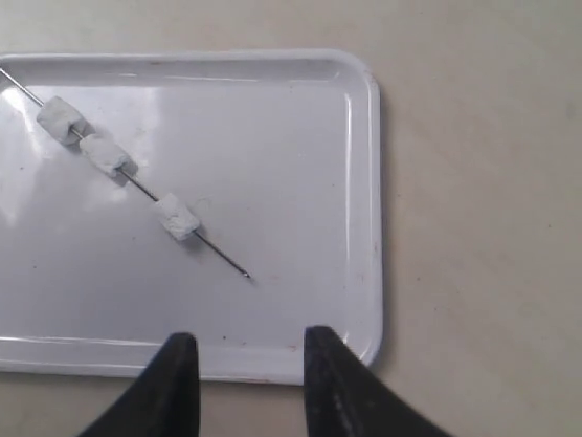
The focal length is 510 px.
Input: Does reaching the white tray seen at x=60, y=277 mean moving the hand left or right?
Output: Going by the photo, left.
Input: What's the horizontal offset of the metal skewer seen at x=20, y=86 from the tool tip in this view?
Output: Estimate: 5.7 inches to the left.
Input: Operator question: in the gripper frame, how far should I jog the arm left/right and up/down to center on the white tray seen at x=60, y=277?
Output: Go 4.3 inches to the left and 2.4 inches down.
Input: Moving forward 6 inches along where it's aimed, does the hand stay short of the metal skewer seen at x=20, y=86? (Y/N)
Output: Y.
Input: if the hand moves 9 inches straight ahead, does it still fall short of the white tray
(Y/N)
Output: N.
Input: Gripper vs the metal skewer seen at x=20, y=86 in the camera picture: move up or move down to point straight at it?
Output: Up, in its own frame.
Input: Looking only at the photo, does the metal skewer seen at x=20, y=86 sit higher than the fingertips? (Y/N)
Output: Y.
